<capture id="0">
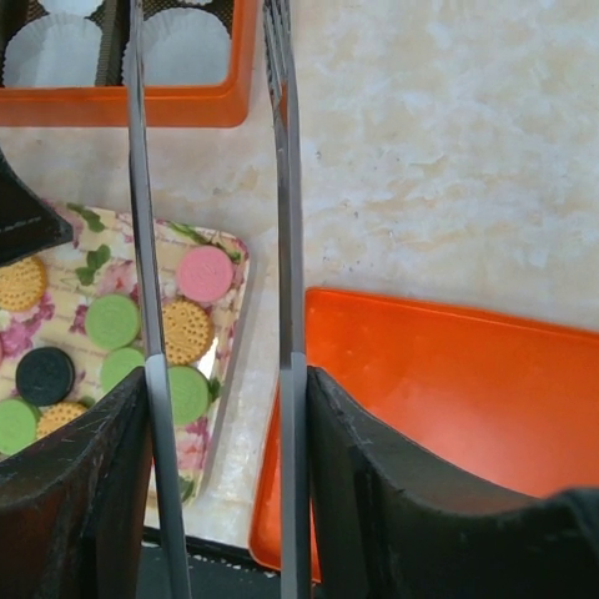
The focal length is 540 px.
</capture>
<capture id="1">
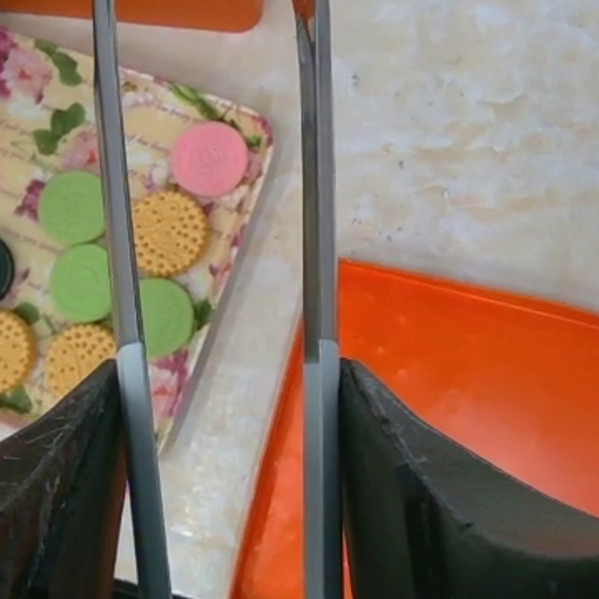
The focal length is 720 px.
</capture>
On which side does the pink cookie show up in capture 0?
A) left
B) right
A) left
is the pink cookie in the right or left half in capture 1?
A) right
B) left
B) left
